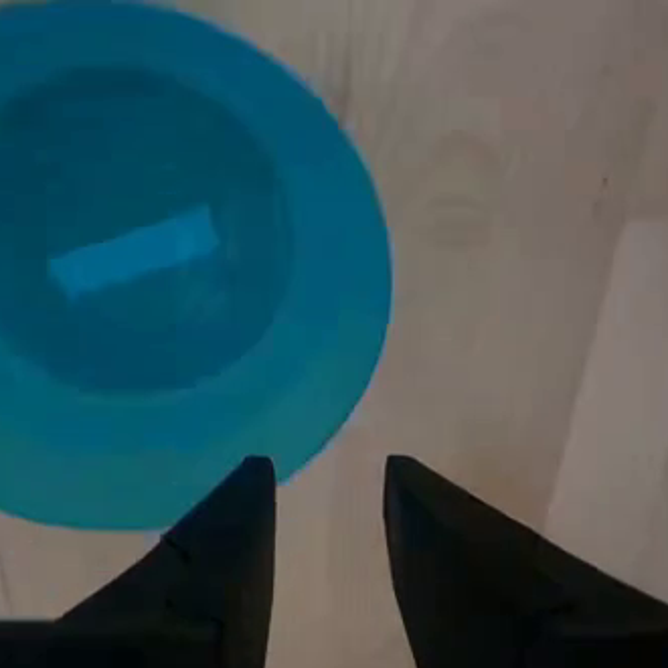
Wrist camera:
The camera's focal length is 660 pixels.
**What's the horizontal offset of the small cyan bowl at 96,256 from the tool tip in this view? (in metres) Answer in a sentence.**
The off-center distance of the small cyan bowl at 96,256 from the gripper centerline is 0.059 m left.

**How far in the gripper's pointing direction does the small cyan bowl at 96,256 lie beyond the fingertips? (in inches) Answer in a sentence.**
The small cyan bowl at 96,256 lies ahead of the gripper tips, along the gripper axis, by 3.1 in.

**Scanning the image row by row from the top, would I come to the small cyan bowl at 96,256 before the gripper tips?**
Yes.

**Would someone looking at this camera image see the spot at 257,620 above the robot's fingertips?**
No.

